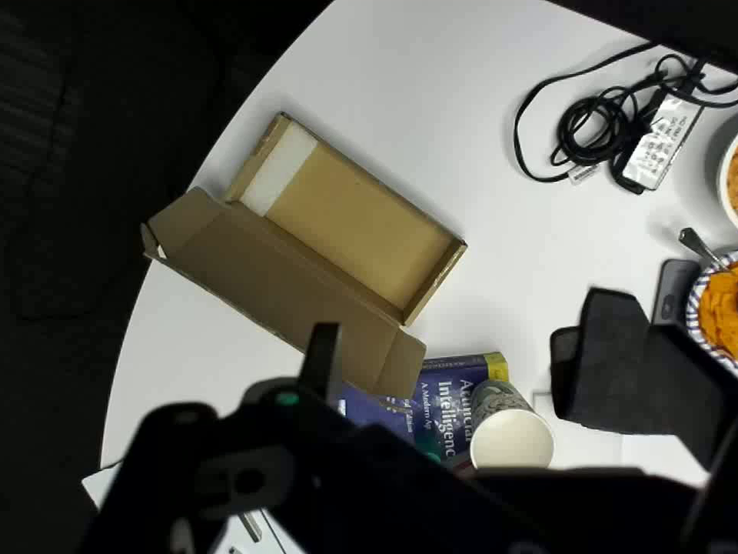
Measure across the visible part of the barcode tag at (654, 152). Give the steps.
Actual size ≈ 9.9 cm
Edge pixels: (637, 182), (684, 101)
Apparent size = √((684 - 637)² + (182 - 101)²) = 94 px
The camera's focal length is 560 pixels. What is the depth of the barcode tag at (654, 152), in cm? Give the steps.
Distance = focal length · actual size / apparent size = 560 · 9.9 / 94 = 59.0 cm
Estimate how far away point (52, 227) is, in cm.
139.7
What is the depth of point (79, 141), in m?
1.356
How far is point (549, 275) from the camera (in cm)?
69.5
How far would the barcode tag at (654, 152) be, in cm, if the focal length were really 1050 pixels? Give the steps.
Distance = focal length · actual size / apparent size = 1050 · 9.9 / 94 = 110.6 cm
